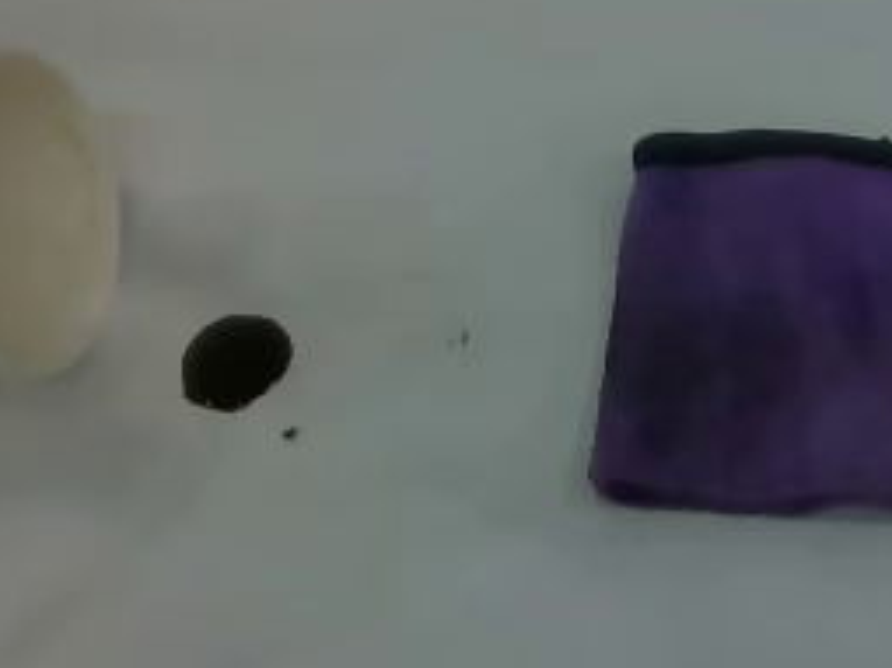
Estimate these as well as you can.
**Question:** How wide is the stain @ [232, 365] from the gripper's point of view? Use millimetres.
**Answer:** 30 millimetres.

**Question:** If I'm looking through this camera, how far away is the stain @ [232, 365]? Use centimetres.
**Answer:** 61.0 centimetres.

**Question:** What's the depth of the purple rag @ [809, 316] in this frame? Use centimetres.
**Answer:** 58.8 centimetres.

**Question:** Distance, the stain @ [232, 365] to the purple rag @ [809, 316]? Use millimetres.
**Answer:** 166 millimetres.

